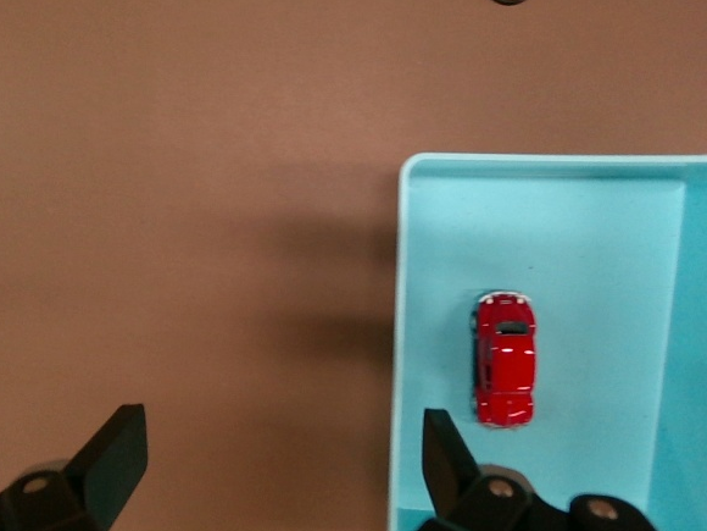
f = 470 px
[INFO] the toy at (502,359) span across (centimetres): 4.7
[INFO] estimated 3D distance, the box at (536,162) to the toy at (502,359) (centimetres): 15.0
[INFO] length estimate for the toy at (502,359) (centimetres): 10.6
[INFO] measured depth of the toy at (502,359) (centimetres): 35.3
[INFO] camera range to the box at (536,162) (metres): 0.288
